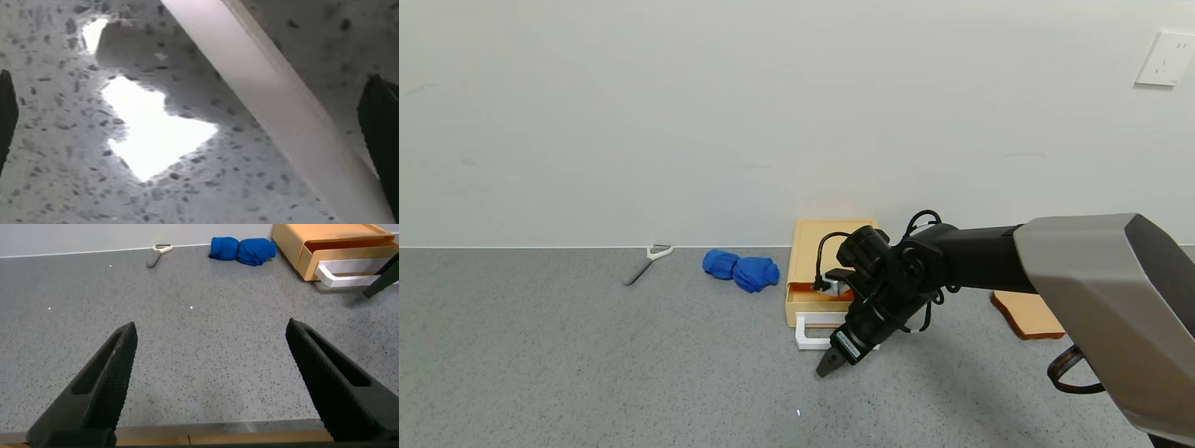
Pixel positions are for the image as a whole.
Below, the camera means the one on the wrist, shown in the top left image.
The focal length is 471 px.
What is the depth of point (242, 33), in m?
0.102
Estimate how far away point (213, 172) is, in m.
0.157
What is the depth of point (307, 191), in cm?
15.1
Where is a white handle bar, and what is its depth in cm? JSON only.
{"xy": [240, 68], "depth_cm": 10.5}
